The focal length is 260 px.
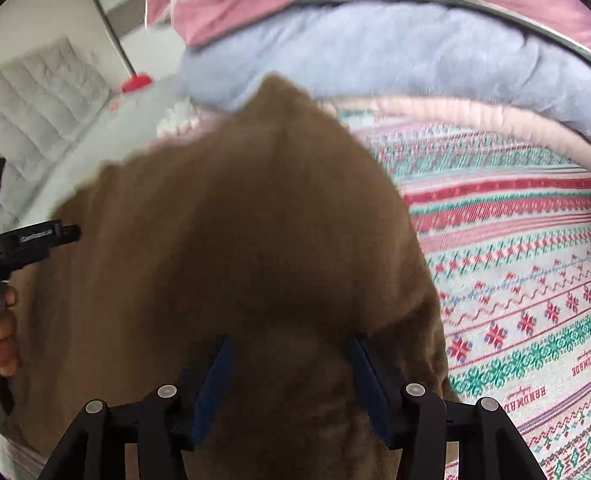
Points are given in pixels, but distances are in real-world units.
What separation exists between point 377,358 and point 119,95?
156.3cm

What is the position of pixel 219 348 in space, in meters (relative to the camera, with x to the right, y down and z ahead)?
(-0.030, 0.043, 0.095)

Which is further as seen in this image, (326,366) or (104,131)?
(104,131)

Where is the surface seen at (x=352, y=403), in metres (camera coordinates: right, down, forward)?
(0.026, 0.071, 0.097)

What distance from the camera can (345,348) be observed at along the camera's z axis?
0.111 meters

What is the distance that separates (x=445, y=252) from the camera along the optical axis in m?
0.175

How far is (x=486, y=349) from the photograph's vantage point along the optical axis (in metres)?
0.127

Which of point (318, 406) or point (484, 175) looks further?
point (484, 175)

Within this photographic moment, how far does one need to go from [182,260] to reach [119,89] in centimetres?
160.8

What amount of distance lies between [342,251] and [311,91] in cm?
20.7

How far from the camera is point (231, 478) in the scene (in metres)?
0.079

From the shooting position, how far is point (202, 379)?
0.075m

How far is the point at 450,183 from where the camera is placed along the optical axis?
21.2cm

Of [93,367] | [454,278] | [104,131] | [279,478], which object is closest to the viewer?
[279,478]

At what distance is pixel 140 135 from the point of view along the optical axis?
0.473 meters

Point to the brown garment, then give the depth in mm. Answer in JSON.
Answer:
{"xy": [227, 236], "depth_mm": 145}

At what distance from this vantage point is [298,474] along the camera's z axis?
0.260 ft

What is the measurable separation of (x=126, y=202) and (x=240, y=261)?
0.123 meters
